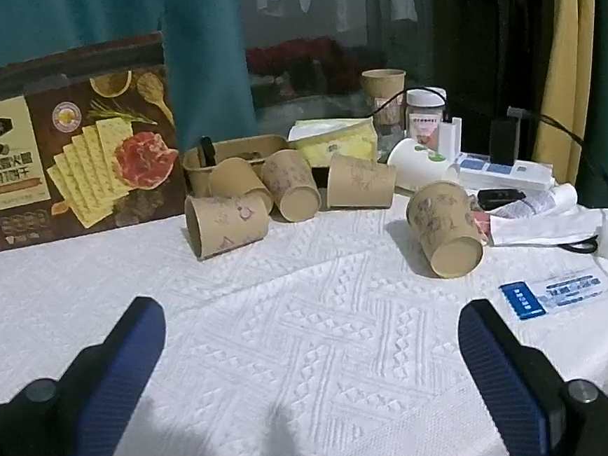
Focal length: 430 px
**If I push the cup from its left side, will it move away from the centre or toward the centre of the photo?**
away from the centre

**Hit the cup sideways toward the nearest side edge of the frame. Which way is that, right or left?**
right

